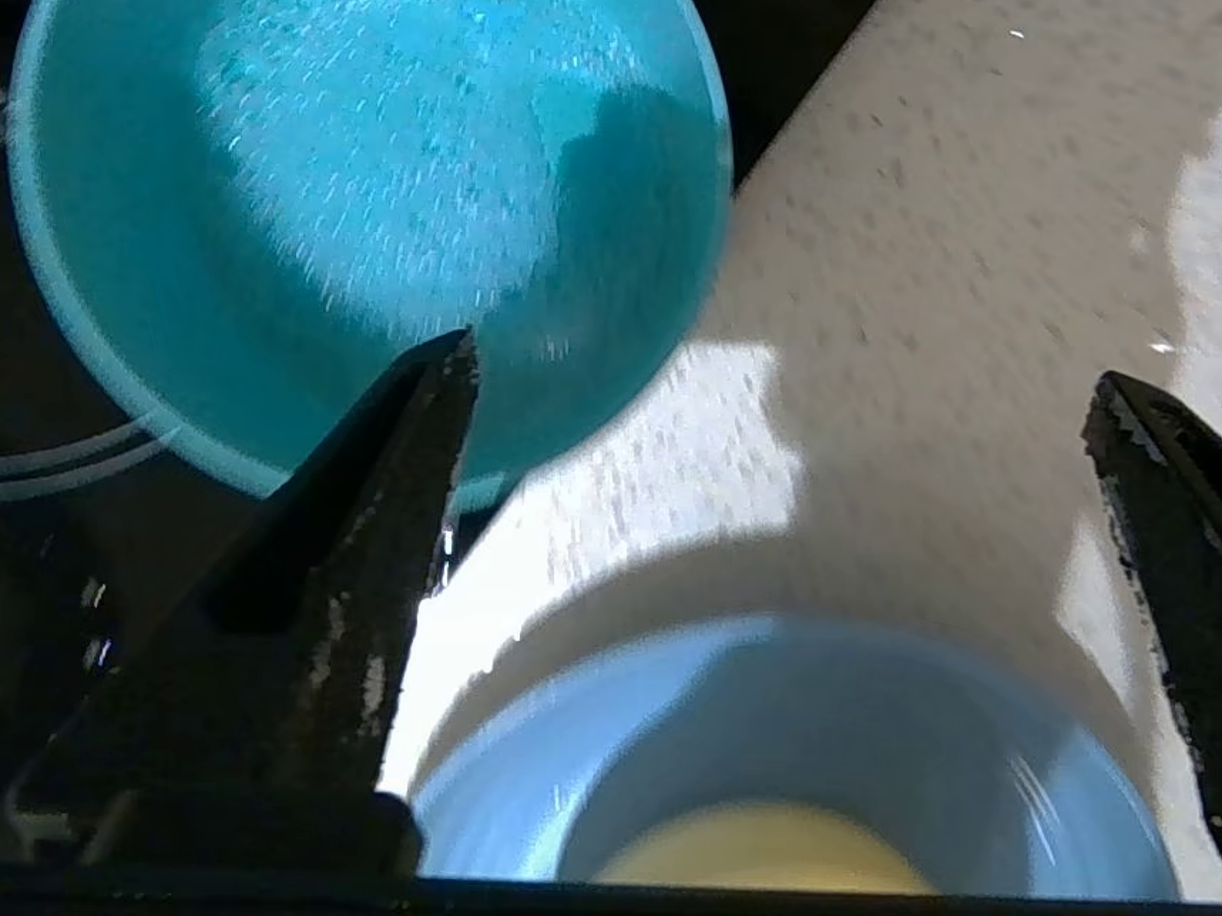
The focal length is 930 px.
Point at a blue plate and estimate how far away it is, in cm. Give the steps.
Position in the image: (843, 718)
Endpoints: (468, 741), (1114, 763)
Span in the image = √((1114 - 468)² + (763 - 741)²) = 646 px
Physical span ≈ 15.1 cm
Depth = focal length · physical span / span in the image = 930 · 15.1 / 646 = 21.7 cm
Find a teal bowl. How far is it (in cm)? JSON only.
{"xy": [375, 144], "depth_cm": 18.7}
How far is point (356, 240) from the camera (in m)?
0.187
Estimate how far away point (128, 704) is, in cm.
6.7
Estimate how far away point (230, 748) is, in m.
0.065
